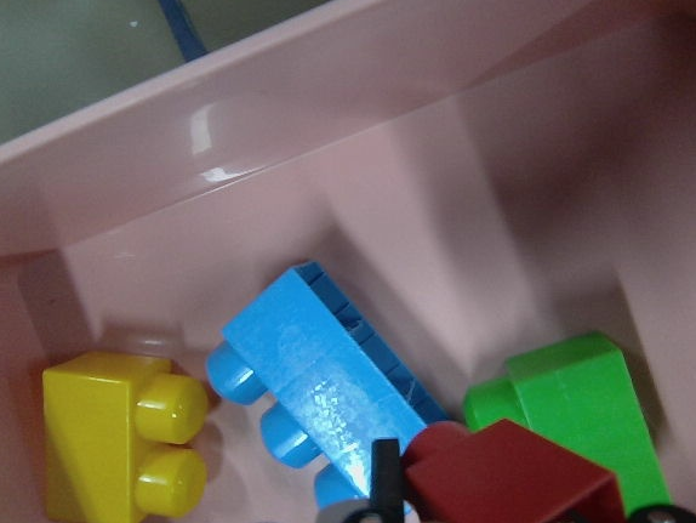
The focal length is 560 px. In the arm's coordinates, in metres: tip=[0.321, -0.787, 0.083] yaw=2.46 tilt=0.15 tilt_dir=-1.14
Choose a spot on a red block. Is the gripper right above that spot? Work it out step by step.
Red block: pixel (512, 477)
Where the gripper would land: (422, 475)
Offset right in the image ≈ 0.023 m
Offset up in the image ≈ 0.013 m
Image right, in the arm's axes = (cos(yaw), sin(yaw)) = (cos(2.46), sin(2.46)) = (-0.777, 0.630)
Image up, in the arm's axes = (-sin(yaw), cos(yaw)) = (-0.630, -0.777)
Move = offset right · image right + offset up · image up = 0.023 · (-0.777, 0.630) + 0.013 · (-0.630, -0.777) = (-0.026, 0.004) m
Target = tip + move = (0.321, -0.787) + (-0.026, 0.004) = (0.295, -0.783) m
Distance to move = √((-0.026)² + 0.004²) = 0.026 m
Lined up (within 0.02 m)? 0.026 ≥ 0.02, so no
